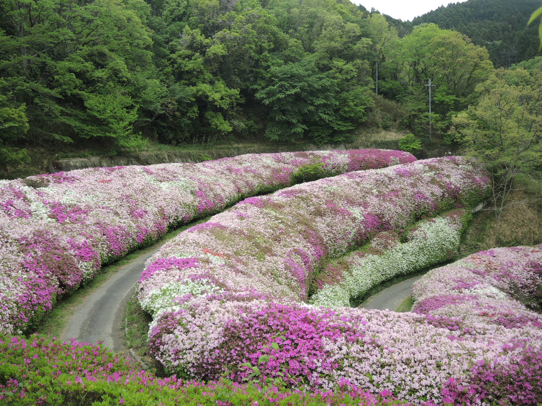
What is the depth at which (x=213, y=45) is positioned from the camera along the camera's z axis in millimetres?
45500

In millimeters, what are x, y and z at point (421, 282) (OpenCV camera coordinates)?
(9670, 5135, 20656)

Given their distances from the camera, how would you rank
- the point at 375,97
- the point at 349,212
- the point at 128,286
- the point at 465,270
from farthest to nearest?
1. the point at 375,97
2. the point at 349,212
3. the point at 465,270
4. the point at 128,286

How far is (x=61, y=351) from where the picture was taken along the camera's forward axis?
7.80 m

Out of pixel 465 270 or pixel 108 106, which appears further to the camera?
pixel 108 106

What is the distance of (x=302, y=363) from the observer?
360 inches

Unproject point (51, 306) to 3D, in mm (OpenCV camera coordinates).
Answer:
(-8570, 4030, 12539)

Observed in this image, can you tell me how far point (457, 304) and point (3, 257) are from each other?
2041cm

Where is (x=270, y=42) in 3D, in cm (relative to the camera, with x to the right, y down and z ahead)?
(-3, -2817, 5612)

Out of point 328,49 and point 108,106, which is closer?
point 108,106

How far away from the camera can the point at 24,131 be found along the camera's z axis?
25312 mm

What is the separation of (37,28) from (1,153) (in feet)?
39.7

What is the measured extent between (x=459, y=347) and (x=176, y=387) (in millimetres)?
8319

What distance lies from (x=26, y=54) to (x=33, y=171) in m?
11.0

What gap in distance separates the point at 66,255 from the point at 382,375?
548 inches

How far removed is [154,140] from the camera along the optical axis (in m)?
42.5

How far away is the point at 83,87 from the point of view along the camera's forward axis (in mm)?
31703

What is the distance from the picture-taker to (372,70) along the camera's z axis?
7288 cm

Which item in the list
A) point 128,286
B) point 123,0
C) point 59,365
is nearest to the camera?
point 59,365

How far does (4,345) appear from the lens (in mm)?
7254

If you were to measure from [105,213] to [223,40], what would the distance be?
3683 cm

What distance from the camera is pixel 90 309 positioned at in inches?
527

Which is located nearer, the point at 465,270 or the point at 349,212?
the point at 465,270
